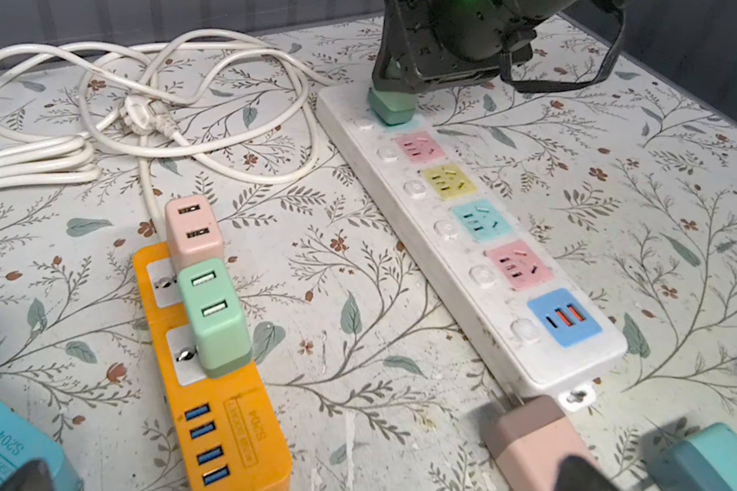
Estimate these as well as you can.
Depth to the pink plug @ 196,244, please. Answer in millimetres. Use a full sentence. The pink plug @ 196,244 has a depth from the camera of 284mm.
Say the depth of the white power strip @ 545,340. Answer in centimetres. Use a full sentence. From the lens, the white power strip @ 545,340 is about 29.9cm away.
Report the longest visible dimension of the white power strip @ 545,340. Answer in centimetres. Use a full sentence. The object referred to as the white power strip @ 545,340 is roughly 30.9cm long.
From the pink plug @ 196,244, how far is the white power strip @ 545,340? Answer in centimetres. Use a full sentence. distance from the pink plug @ 196,244 to the white power strip @ 545,340 is roughly 20.5cm
